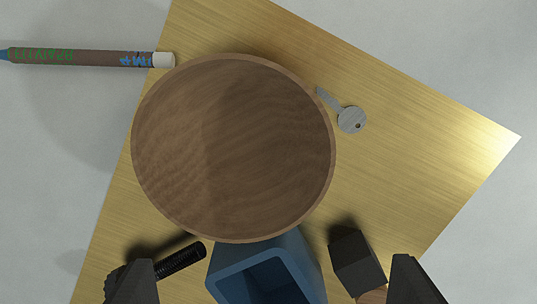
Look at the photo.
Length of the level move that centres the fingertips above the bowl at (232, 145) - 25 mm
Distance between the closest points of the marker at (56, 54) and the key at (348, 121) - 104 mm
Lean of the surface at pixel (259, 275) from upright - 90°
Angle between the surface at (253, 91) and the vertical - 45°
